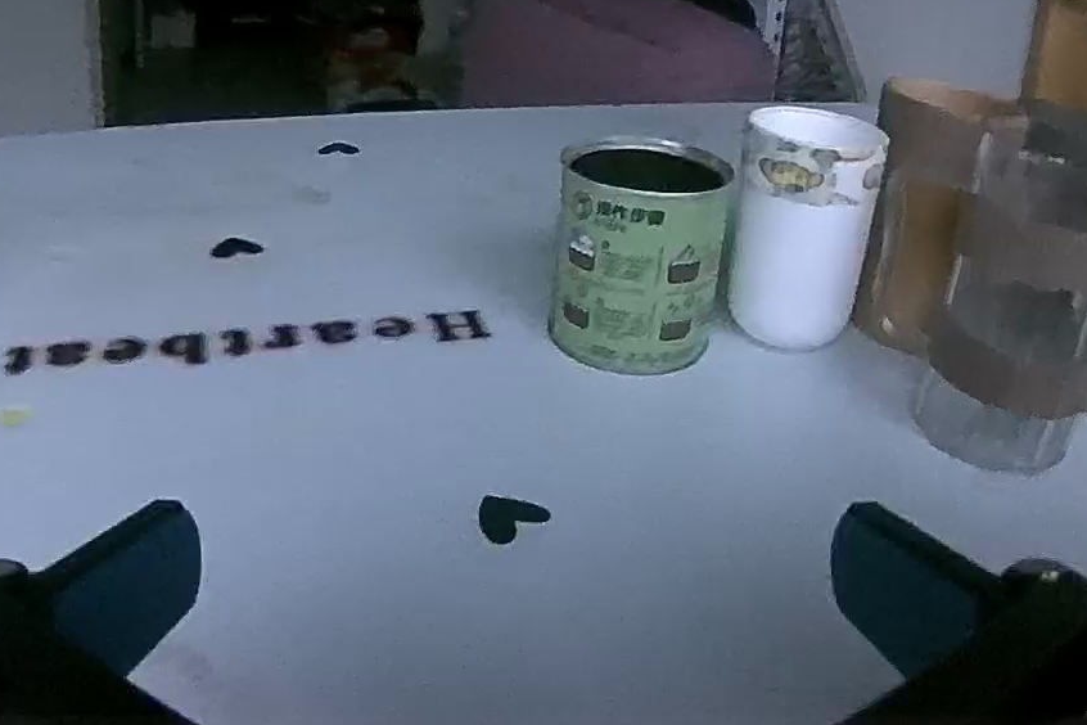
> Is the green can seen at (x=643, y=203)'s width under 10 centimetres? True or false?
True.
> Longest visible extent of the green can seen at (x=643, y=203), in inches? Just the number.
4.1
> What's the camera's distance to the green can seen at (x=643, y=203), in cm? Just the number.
35.9
